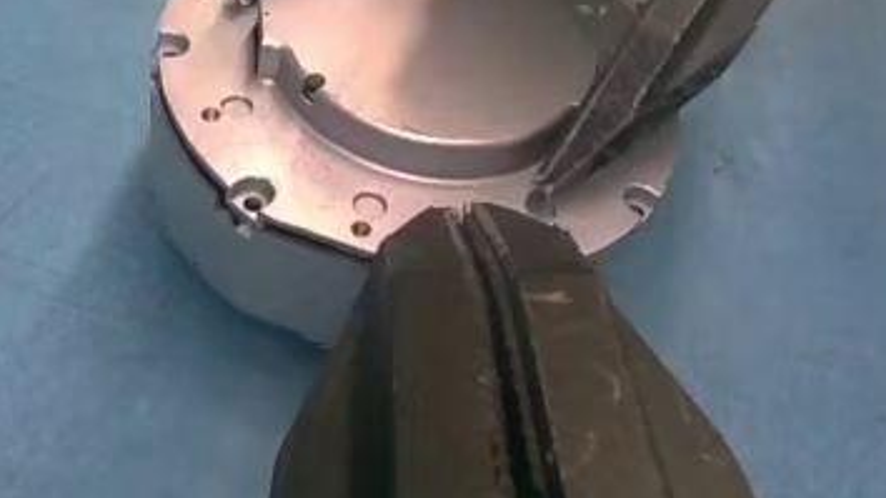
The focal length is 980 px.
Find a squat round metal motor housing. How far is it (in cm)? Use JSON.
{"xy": [411, 68], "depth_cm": 15.9}
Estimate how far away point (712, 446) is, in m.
0.07
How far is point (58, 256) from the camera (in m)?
0.18
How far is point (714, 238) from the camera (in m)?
0.20
